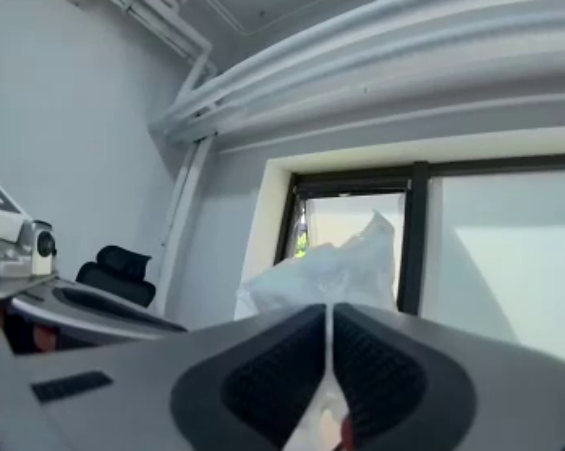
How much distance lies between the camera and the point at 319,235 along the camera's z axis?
172.1 centimetres

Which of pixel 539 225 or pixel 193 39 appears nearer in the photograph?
pixel 539 225

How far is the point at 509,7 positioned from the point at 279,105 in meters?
1.124

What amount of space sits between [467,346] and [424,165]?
1311 mm

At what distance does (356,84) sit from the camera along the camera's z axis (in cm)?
91.5

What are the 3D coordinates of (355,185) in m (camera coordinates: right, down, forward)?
(0.440, -0.241, 1.410)

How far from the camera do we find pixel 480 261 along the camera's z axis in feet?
3.032

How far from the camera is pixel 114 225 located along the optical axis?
1.782 m

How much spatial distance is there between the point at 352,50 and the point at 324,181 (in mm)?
874

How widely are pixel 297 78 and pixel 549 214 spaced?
4.523ft

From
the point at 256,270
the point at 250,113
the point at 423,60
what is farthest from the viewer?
the point at 256,270

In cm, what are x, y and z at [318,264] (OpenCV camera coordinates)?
(1.8, 2.0, 12.4)

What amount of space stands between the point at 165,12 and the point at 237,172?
1.447 m

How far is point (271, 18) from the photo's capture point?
73.20 inches

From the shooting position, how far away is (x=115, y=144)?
5.705 ft

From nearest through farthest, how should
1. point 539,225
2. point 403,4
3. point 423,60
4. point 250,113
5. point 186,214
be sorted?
point 403,4 → point 423,60 → point 539,225 → point 250,113 → point 186,214

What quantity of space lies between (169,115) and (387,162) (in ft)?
5.258

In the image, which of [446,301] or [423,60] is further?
[446,301]

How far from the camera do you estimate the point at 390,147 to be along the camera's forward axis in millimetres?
1052

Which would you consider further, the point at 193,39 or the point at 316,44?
the point at 193,39

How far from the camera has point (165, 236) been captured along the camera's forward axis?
185.4 cm

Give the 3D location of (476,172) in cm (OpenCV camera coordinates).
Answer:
(96.3, -24.0, 95.1)

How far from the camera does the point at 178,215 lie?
5.996ft
